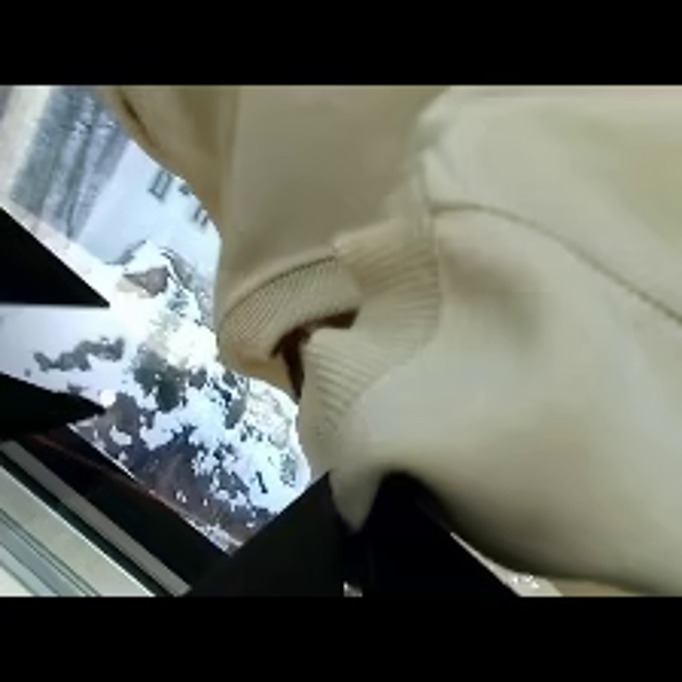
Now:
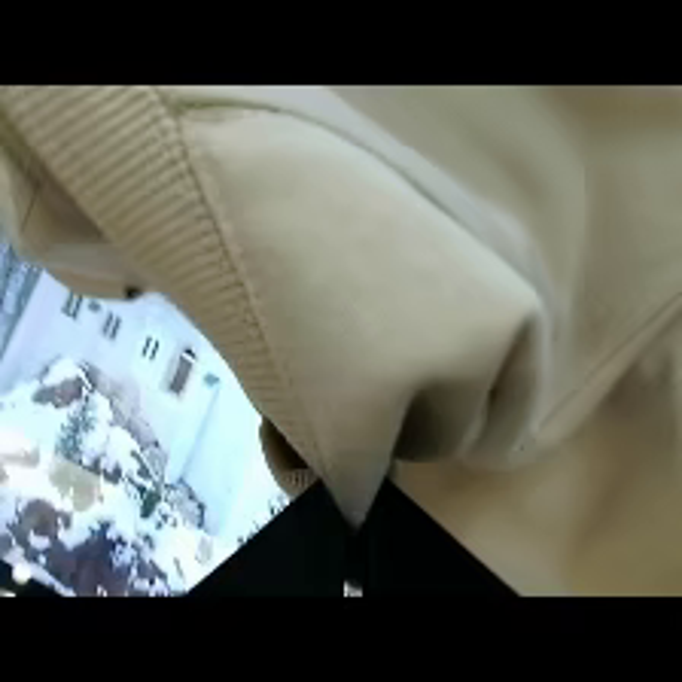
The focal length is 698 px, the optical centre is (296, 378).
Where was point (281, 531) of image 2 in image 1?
on the gripper
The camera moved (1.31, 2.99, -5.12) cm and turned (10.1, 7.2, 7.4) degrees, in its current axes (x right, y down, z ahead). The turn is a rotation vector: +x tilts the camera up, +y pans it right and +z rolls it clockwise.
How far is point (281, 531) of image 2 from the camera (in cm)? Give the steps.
Same point in image 1: it moves with the camera, so can't triangulate
Estimated depth ~ 12.4 cm
